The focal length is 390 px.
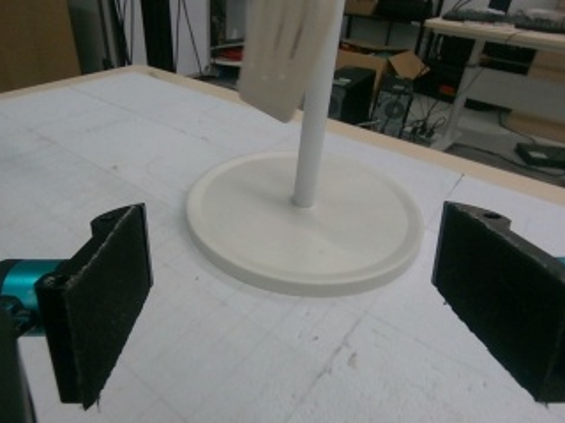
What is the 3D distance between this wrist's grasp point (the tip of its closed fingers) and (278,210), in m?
0.223

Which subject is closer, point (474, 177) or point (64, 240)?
point (64, 240)

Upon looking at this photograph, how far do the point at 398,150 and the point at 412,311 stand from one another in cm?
26.3

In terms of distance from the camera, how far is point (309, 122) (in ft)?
0.978

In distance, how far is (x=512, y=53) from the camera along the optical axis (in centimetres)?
219.3

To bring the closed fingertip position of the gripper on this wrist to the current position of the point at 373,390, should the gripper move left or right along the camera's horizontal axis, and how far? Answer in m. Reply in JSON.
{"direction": "right", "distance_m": 0.050}

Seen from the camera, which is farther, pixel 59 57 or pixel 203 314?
pixel 59 57

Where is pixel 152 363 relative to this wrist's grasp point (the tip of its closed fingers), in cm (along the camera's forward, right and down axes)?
(10.3, -7.5, 8.2)

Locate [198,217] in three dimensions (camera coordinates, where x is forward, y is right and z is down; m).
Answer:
(0.315, -0.070, 0.005)

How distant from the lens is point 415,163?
0.457m

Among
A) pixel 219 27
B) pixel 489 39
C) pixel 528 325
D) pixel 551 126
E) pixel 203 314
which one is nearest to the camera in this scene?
pixel 528 325

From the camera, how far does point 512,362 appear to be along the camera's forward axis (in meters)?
0.076

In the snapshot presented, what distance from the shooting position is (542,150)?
2047 millimetres

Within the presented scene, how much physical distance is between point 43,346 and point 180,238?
125mm

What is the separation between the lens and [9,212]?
0.319 metres

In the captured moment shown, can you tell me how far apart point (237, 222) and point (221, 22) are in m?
3.223

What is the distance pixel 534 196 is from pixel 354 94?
59.85 inches

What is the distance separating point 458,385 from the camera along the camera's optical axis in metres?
0.225

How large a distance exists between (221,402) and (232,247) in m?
0.115

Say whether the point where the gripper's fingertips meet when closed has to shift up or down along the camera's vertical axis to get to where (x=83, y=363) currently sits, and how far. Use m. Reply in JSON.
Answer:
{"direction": "down", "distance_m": 0.021}

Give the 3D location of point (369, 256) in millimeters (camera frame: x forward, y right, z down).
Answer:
(295, 65, 34)

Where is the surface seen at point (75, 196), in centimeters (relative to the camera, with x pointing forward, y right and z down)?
(34.7, -19.6, -1.4)

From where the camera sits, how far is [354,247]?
0.301 meters

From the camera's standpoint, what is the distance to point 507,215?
0.378 metres

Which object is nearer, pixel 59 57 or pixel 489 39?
pixel 489 39

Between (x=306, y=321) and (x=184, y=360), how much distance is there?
0.081 m

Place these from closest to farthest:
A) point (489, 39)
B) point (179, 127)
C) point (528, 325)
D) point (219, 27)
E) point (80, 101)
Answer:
point (528, 325) < point (179, 127) < point (80, 101) < point (489, 39) < point (219, 27)
